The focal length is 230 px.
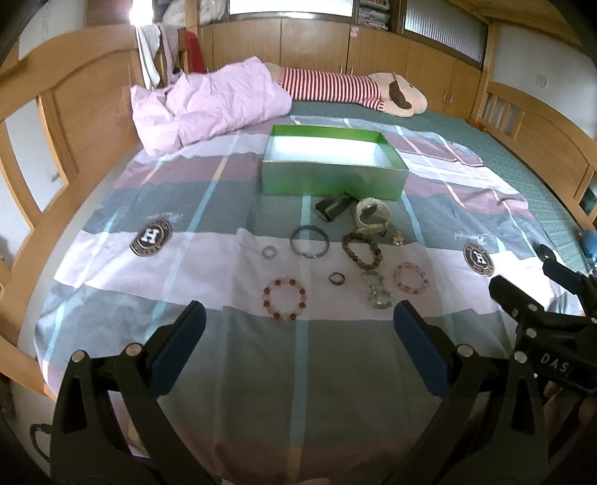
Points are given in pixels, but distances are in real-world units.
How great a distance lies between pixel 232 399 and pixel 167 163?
0.561 metres

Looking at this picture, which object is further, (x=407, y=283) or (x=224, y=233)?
(x=224, y=233)

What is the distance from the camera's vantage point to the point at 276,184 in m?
0.409

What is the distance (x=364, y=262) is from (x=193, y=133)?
1.851 feet

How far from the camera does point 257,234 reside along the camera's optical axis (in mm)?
354

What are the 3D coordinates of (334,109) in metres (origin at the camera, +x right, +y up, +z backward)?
(0.159, 0.554, -0.882)

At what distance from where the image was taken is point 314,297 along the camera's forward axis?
0.932ft

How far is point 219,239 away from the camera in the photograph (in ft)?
1.125

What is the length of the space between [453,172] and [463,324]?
0.504m

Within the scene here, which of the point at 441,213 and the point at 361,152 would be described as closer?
the point at 441,213

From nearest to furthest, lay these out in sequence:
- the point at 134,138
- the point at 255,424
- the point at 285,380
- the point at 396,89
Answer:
the point at 255,424 → the point at 285,380 → the point at 134,138 → the point at 396,89

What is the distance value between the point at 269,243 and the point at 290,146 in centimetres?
31.0

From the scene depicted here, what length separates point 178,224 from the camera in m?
0.363

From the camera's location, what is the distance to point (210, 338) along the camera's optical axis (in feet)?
0.769

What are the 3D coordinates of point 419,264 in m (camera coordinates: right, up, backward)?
(0.189, -0.044, -0.322)

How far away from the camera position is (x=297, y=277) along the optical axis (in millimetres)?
305

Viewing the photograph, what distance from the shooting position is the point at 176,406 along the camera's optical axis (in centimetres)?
17.0
